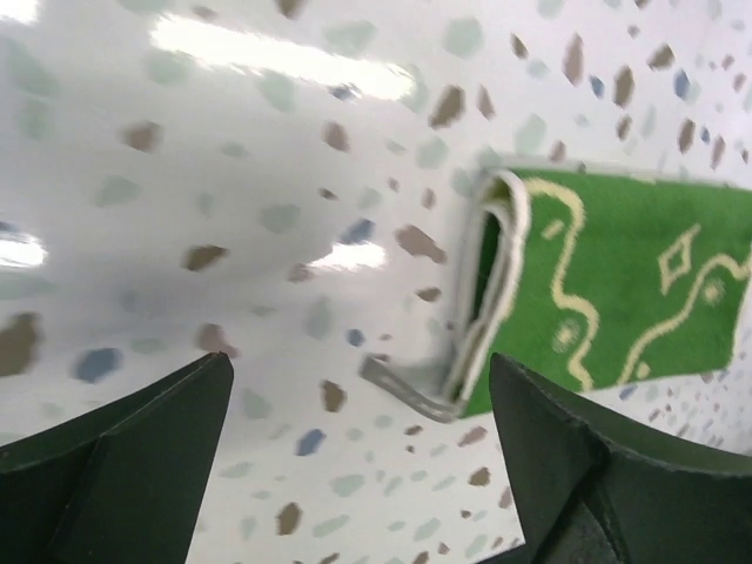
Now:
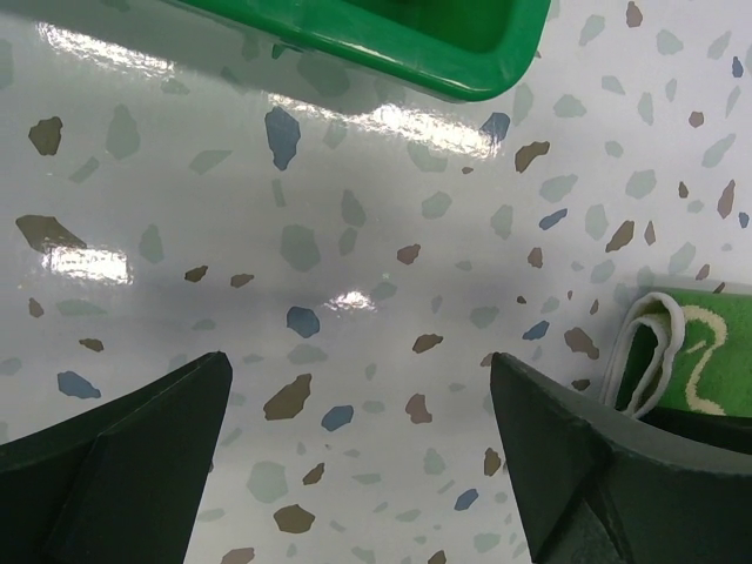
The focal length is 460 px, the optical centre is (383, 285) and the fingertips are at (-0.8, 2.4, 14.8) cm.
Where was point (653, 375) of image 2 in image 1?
[503, 269]
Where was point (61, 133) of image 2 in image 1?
out of view
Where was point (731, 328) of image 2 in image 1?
[586, 203]
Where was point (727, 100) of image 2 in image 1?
out of view
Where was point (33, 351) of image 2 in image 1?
out of view
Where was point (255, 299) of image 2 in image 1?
out of view
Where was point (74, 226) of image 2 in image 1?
out of view
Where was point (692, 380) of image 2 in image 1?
[558, 275]
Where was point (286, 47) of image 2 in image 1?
out of view
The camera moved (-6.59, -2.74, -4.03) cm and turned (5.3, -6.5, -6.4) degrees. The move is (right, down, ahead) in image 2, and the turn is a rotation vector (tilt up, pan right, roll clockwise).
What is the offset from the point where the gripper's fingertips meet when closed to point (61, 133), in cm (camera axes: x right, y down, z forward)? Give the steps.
Same point in image 1: out of view, so can't triangulate
Estimated depth ≈ 14.5 cm
Right of the camera ≈ -10.3 cm
Down from the camera ≈ -4.9 cm
From the fingertips = (right, down, depth) − fingertips = (-10.3, -4.9, 14.5) − (-0.8, 2.4, 14.8) = (-9.5, -7.3, -0.3) cm
Is that point where the fingertips would close? no
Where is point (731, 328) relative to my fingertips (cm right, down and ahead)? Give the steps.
Same point in image 1: (586, 203)
Lens distortion: small
With the camera's turn undone = (586, 203) rotated by (-5.3, 6.5, 6.4) degrees = (655, 270)
Parallax in x = 655 − 731 = -76 px
Pixels from centre = 655 − 383 = 272 px
Depth = (focal length × move right − pixels from centre × move ahead) ÷ parallax = (460 × (-6.59) − 272 × (-4.03)) ÷ (-76) = (-3031.4 − (-1096.16)) ÷ (-76) = -1935.24 ÷ (-76) = 25.5 cm
Right of the camera ≈ 19.6 cm
Down from the camera ≈ 2.4 cm
From the fingertips = (right, down, depth) − fingertips = (19.6, 2.4, 25.5) − (-0.8, 2.4, 14.8) = (20.4, 0.0, 10.7) cm
Is that point where the fingertips would close? no
